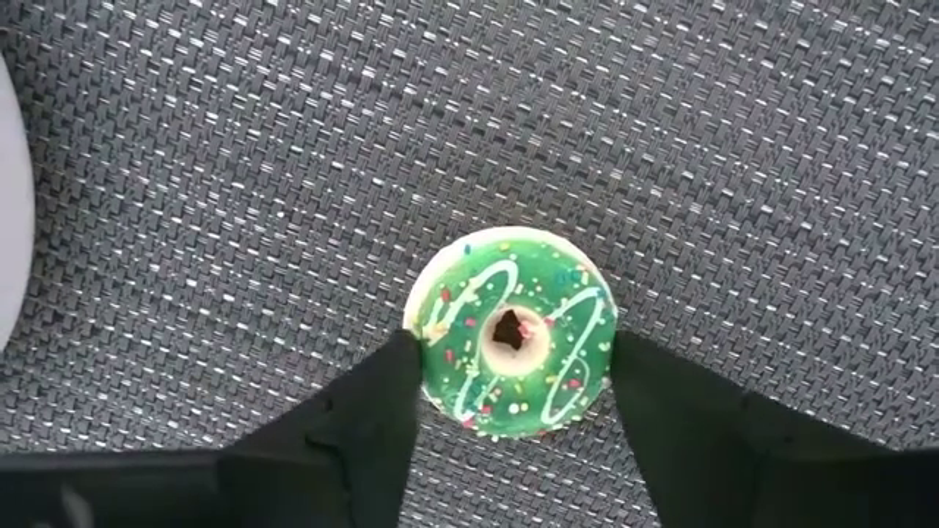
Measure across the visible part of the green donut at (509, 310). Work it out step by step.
Actual size ~ 4.4 cm
Opposite edges: (483, 230), (545, 430)
Apparent size = sqrt((545 - 483)**2 + (430 - 230)**2) = 209 px
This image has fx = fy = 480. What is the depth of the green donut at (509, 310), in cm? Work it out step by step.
Depth = focal length * actual size / apparent size = 480 * 4.4 / 209 = 10.1 cm
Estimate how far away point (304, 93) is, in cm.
10.8
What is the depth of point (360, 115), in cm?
10.9
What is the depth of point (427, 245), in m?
0.12
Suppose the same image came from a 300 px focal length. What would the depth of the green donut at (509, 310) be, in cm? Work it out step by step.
Depth = focal length * actual size / apparent size = 300 * 4.4 / 209 = 6.3 cm
